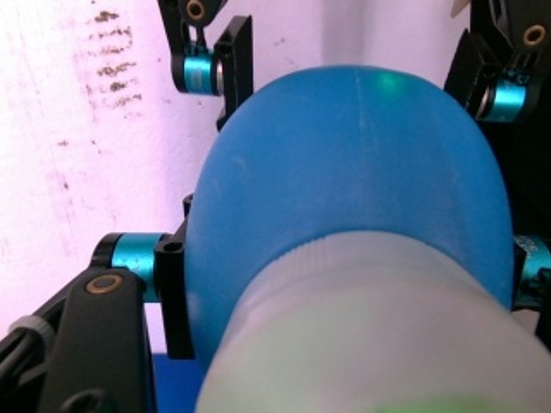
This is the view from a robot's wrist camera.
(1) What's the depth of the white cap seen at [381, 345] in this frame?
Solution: I'd estimate 5.2 centimetres.
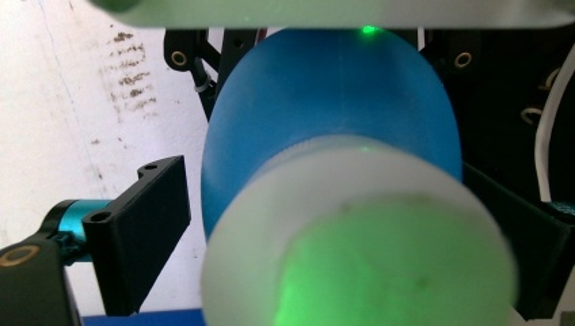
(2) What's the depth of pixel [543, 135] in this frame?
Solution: I'd estimate 30.4 centimetres.
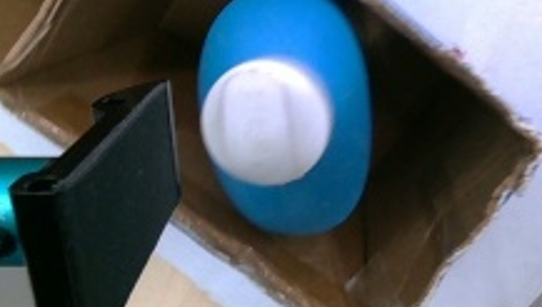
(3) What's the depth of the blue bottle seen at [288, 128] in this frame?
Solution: I'd estimate 13.3 centimetres.
